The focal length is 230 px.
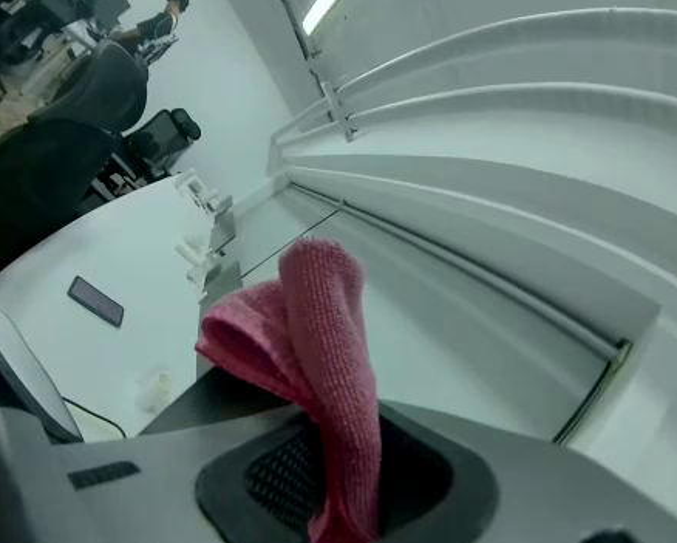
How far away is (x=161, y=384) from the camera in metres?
0.409

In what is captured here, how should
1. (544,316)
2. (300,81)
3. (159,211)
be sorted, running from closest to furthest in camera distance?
1. (544,316)
2. (159,211)
3. (300,81)

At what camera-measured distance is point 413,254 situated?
103.5cm

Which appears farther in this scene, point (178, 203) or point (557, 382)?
point (178, 203)

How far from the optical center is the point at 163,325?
67.9cm

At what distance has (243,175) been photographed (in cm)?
355.6

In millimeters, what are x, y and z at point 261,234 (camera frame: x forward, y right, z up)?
(2249, -754, 370)

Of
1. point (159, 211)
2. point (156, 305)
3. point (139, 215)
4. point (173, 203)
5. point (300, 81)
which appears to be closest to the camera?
point (156, 305)

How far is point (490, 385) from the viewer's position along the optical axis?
503 mm

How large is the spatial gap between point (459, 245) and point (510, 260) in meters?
0.231

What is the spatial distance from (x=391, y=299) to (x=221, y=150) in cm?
367.9

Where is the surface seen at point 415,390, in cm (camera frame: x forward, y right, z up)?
(59.4, 21.7, -33.8)

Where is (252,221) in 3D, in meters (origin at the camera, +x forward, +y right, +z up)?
(2.805, -1.064, 0.620)

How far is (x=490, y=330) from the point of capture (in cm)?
61.5

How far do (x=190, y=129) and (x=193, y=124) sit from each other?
0.284ft

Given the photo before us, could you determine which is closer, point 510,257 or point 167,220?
point 510,257

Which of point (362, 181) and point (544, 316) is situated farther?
point (362, 181)

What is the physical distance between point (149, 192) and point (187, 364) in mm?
1177

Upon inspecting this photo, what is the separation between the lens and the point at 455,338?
0.655 metres

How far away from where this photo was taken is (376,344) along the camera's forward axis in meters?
0.774

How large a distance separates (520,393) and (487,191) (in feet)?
2.412

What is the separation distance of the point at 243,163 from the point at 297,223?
7.597 ft

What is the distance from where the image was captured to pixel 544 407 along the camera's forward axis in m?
0.394
